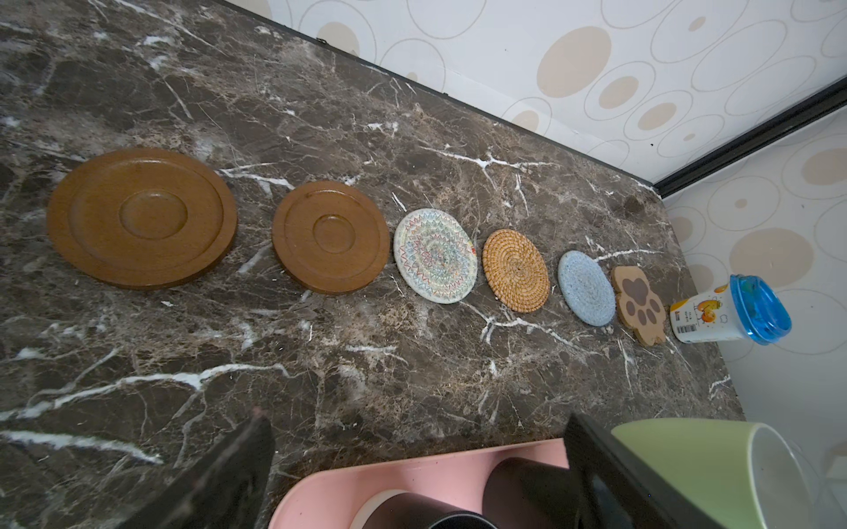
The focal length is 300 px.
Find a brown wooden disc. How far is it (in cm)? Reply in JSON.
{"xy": [142, 215], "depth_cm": 22.5}
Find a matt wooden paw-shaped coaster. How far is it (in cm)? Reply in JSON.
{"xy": [642, 316], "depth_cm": 46.0}
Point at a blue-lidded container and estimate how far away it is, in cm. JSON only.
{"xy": [739, 311], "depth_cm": 41.4}
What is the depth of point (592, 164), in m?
0.575
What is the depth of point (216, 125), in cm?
28.1
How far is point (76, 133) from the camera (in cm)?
23.1
